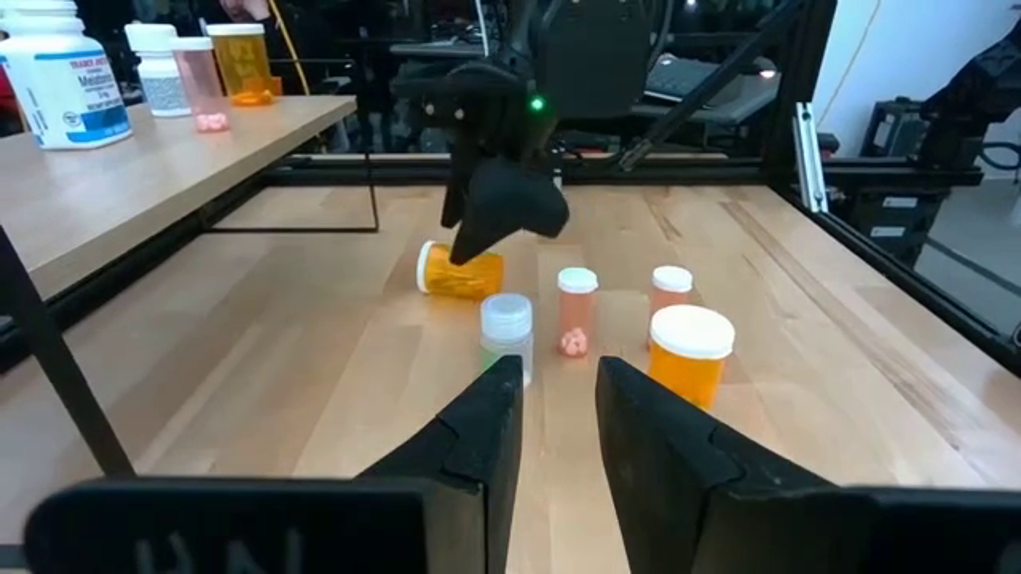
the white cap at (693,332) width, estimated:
44 millimeters
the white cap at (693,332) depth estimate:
281 millimeters
